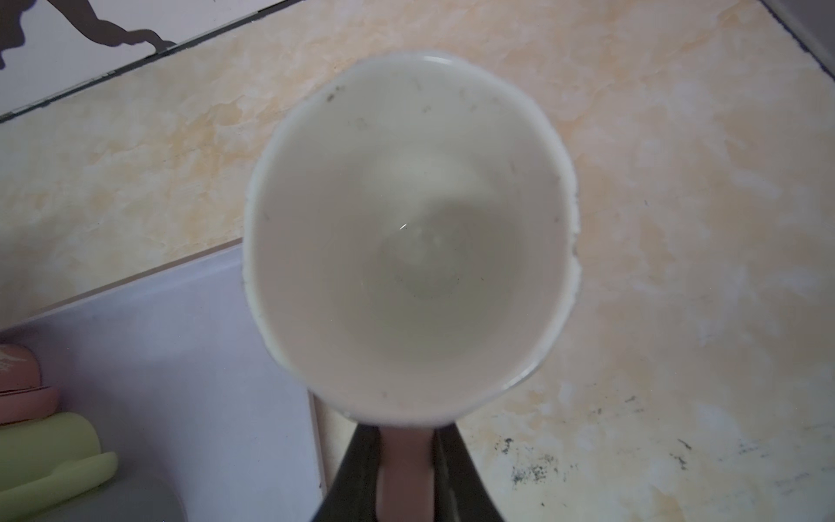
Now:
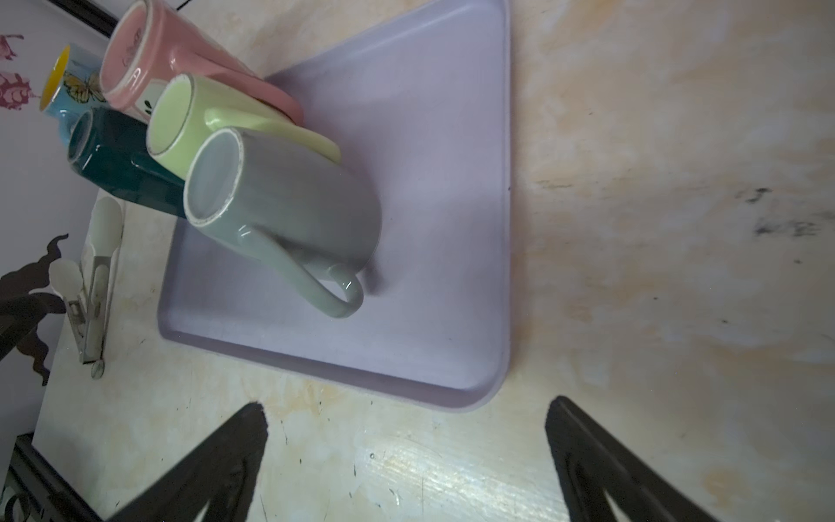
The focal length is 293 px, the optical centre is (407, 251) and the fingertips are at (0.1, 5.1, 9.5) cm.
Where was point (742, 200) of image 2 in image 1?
[499, 451]
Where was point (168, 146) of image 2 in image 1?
out of view
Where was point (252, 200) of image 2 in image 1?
out of view
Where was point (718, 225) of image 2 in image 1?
[490, 478]
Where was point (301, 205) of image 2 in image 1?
out of view
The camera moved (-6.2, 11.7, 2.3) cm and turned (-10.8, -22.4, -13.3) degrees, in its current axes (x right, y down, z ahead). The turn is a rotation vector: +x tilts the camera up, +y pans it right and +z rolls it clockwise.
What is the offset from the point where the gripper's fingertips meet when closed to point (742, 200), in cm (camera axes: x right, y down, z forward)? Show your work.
Match in image 1: (499, 451)
Lens distortion: small
With the camera's turn undone = (499, 451) rotated by (10.8, 22.4, 13.3) degrees = (577, 435)
Disparity in y = 435 - 200 = 235 px
Pixels from centre = 435 - 251 = 184 px
Depth = (focal length × move down - pixels from centre × move ahead) / disparity = (293 × 11.7 - 184 × 2.3) / 235 = (3428.1 - 423.2) / 235 = 3004.9 / 235 = 12.8 cm
Right of the camera ≈ 14.7 cm
Down from the camera ≈ -2.0 cm
From the fingertips = (right, down, depth) - fingertips = (14.7, -2.0, 12.8) - (0.1, 5.1, 9.5) = (14.6, -7.1, 3.3) cm
Between the fingers? no
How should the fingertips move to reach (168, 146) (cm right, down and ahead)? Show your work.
Match in image 1: out of view, so can't triangulate
Estimated depth ≈ 18.9 cm
Right of the camera ≈ -15.5 cm
Down from the camera ≈ -6.3 cm
From the fingertips = (right, down, depth) - fingertips = (-15.5, -6.3, 18.9) - (0.1, 5.1, 9.5) = (-15.6, -11.4, 9.4) cm
Between the fingers? no
